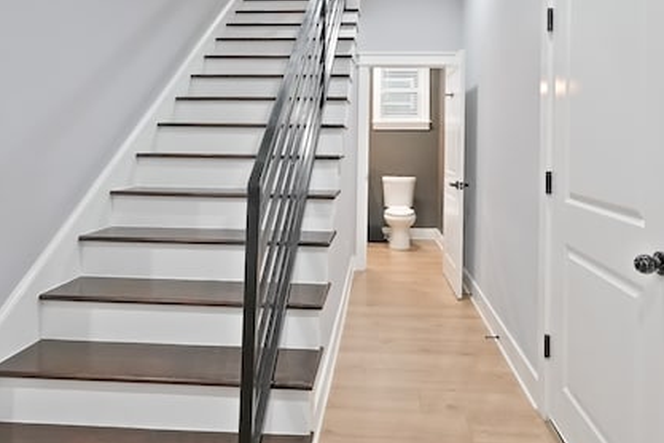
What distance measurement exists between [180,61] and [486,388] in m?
2.70

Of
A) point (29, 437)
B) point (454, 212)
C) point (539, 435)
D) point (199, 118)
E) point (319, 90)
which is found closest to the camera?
point (29, 437)

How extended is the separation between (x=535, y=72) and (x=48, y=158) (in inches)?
85.9

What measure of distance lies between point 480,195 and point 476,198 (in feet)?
0.50

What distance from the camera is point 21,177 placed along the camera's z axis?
199 centimetres

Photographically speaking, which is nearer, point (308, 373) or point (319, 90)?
point (308, 373)

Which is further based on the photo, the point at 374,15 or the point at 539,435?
the point at 374,15

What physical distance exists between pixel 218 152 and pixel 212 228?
637mm

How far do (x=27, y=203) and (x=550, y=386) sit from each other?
7.39 feet

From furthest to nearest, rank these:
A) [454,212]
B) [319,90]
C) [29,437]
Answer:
[454,212] → [319,90] → [29,437]

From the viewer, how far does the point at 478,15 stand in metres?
3.91

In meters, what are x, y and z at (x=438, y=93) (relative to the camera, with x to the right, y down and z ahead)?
(1.40, -1.68, 6.64)

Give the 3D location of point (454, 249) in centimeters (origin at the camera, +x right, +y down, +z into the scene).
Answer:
(104, 23, 438)

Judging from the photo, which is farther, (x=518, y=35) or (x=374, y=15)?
(x=374, y=15)

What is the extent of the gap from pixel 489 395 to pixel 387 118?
4701 millimetres

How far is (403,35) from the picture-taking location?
15.8 ft

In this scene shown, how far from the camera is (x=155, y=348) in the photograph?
6.60 ft

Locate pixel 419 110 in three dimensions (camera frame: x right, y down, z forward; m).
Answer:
(1.15, -1.45, 6.67)

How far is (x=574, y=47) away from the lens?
193 cm

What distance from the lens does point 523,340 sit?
8.77 ft

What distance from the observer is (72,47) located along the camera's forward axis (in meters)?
2.22

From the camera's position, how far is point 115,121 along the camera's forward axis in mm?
2649

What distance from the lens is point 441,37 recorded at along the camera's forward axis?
4790 millimetres
